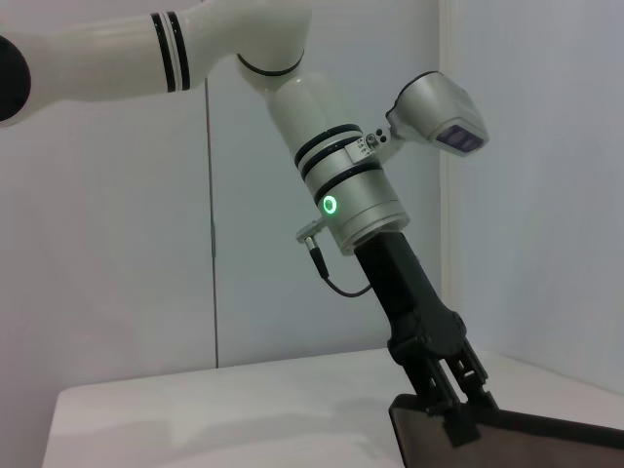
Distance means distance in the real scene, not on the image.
Operator: Length of the straight line joining the spot at <567, 170> and the spot at <171, 203>?
Robot: about 46.2 cm
Operator: Compute the norm of the vector from the spot at <48, 214> to the spot at <370, 210>.
Robot: about 44.2 cm
Operator: is the camera less than 20 cm away from the spot at <370, 210>
True or false?
Robot: false
Operator: Measure the straight-line distance from the pale wall seen at <107, 244> to the spot at <145, 399>.
Robot: about 18.3 cm
